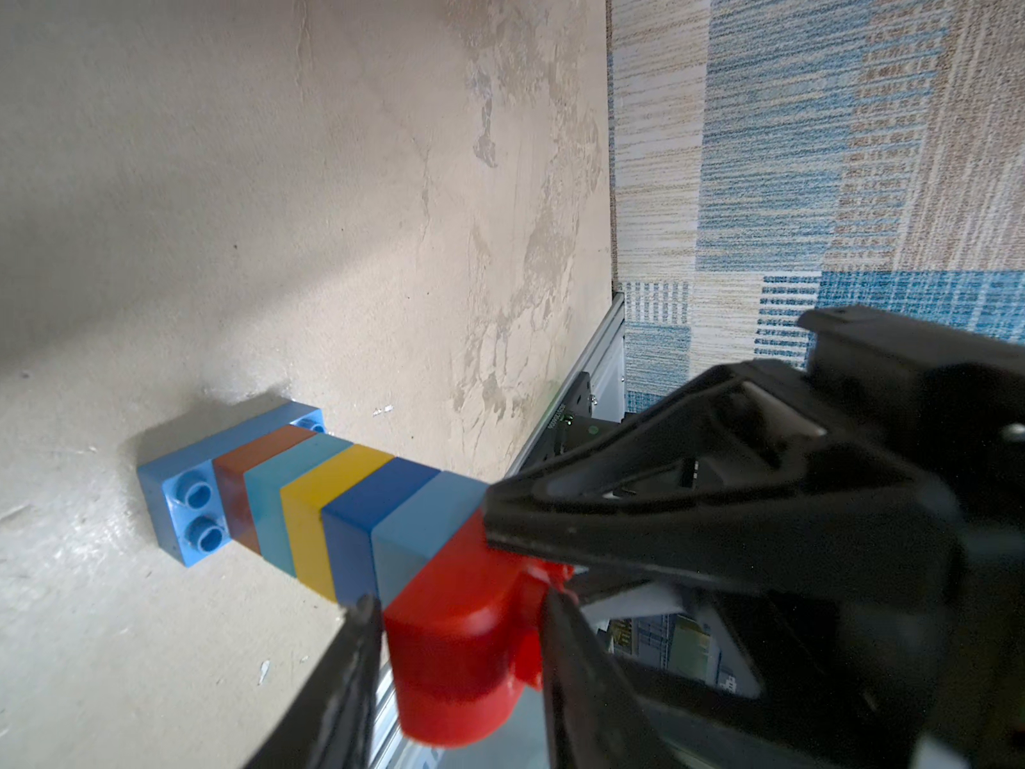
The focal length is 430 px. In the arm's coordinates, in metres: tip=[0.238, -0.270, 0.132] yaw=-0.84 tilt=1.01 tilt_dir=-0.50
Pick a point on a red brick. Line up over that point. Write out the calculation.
Red brick: at (456, 638)
Spot straight below the gripper: (353, 561)
Gap right in the image ≈ -0.010 m, ignoring height (the point only appears right of the landing spot because of the viewpoint)
Gap up in the image ≈ 0.004 m
Image right, in the arm's axes = (cos(yaw), sin(yaw)) = (cos(-0.84), sin(-0.84)) = (0.667, -0.745)
Image up, in the arm's axes = (-sin(yaw), cos(yaw)) = (0.745, 0.667)
Move = gap right × image right + gap up × image up = -0.010 × (0.667, -0.745) + 0.004 × (0.745, 0.667) = (-0.004, 0.010) m
New position = tip + move = (0.238, -0.270) + (-0.004, 0.010) = (0.234, -0.260) m
Distance to move = √((-0.004)² + 0.010²) = 0.011 m
Lined up already (within 0.02 m)? 0.011 < 0.02, so yes
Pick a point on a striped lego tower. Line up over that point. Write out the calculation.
Striped lego tower: at (298, 506)
Spot straight below the gripper: (353, 561)
Gap right in the image ≈ 0.002 m
Gap up in the image ≈ 0.006 m
Image right, in the arm's axes = (cos(yaw), sin(yaw)) = (cos(-0.84), sin(-0.84)) = (0.667, -0.745)
Image up, in the arm's axes = (-sin(yaw), cos(yaw)) = (0.745, 0.667)
Move = gap right × image right + gap up × image up = 0.002 × (0.667, -0.745) + 0.006 × (0.745, 0.667) = (0.006, 0.003) m
New position = tip + move = (0.238, -0.270) + (0.006, 0.003) = (0.244, -0.267) m
Distance to move = √(0.006² + 0.003²) = 0.007 m
Lined up already (within 0.02 m)? 0.007 < 0.02, so yes
